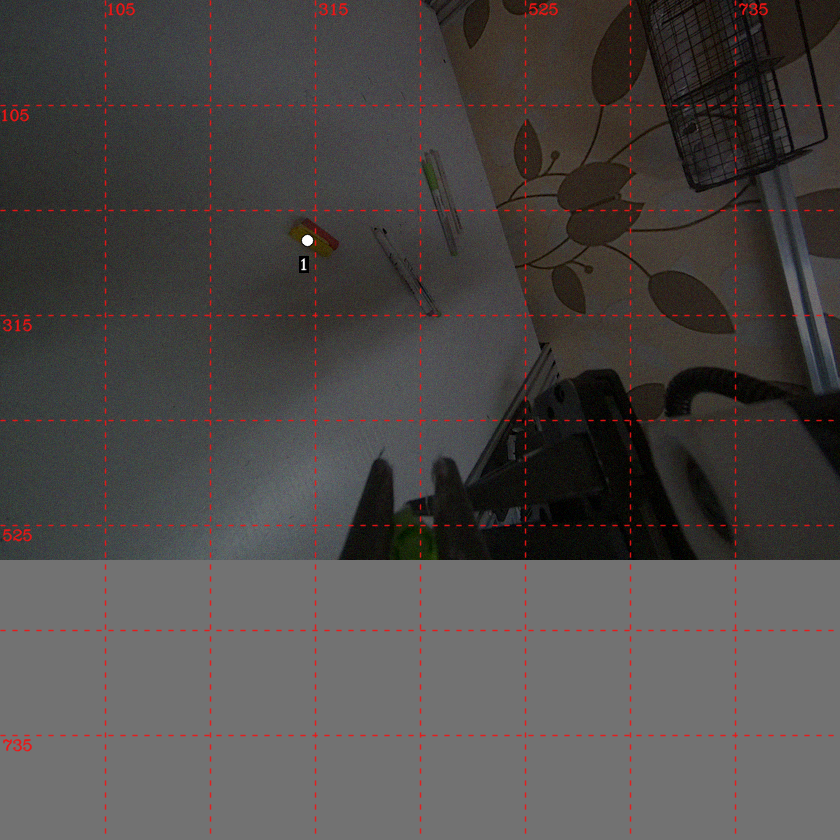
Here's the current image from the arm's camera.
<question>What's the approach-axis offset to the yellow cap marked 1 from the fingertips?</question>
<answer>Approx. 24 cm.</answer>
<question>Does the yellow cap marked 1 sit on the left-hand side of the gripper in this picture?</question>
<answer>yep</answer>
